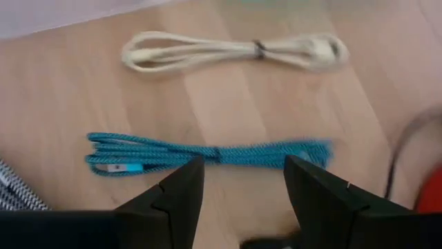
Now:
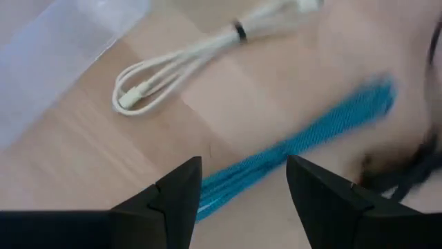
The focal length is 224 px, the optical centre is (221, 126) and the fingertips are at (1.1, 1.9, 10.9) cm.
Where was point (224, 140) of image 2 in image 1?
[203, 130]
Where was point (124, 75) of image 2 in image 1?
[145, 35]
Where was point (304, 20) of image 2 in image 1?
[317, 65]
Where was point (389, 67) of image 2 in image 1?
[363, 138]
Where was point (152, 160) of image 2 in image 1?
[130, 120]
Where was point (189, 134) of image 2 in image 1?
[175, 111]
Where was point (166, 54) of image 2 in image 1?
[189, 36]
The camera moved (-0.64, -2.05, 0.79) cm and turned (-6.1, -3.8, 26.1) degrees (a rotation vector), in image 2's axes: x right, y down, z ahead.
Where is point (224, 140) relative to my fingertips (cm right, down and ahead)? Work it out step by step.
Match in image 1: (203, 130)
Lens distortion: small
Corrected for the turn = (203, 130) rotated by (6.1, 3.8, -26.1) degrees = (216, 111)
Disparity in y = 111 - 140 = -29 px
Pixels from centre = 111 - 126 = -15 px
Depth = (focal length × move down - pixels from centre × move ahead) / disparity = (224 × (-2.05) - (-15) × 0.79) / (-29) = (-459.2 - (-11.85)) / (-29) = -447.35 / (-29) = 15.4 cm
Right of the camera = (x - centre x) × depth / focal length = (224 - 221) × 15.4 / 224 = 0.2 cm
Down from the camera = (y - centre y) × depth / focal length = (140 - 126) × 15.4 / 224 = 1.0 cm
From the fingertips = (right, down, depth) - fingertips = (0.2, 1.0, 15.4) - (1.1, 1.9, 10.9) = (-0.9, -0.9, 4.5) cm
If I closed now, would that point be between the fingertips? no
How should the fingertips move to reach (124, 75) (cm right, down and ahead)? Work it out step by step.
Match in image 1: (145, 35)
Lens distortion: small
Corrected for the turn = (145, 35) rotated by (6.1, 3.8, -26.1) degrees = (120, 51)
Disparity in y = 51 - 75 = -24 px
Pixels from centre = 51 - 126 = -75 px
Depth = (focal length × move down - pixels from centre × move ahead) / disparity = (224 × (-2.05) - (-75) × 0.79) / (-24) = (-459.2 - (-59.25)) / (-24) = -399.95 / (-24) = 16.7 cm
Right of the camera = (x - centre x) × depth / focal length = (124 - 221) × 16.7 / 224 = -7.2 cm
Down from the camera = (y - centre y) × depth / focal length = (75 - 126) × 16.7 / 224 = -3.8 cm
From the fingertips = (right, down, depth) - fingertips = (-7.2, -3.8, 16.7) - (1.1, 1.9, 10.9) = (-8.3, -5.7, 5.8) cm
If I closed now, would that point be between the fingertips? no
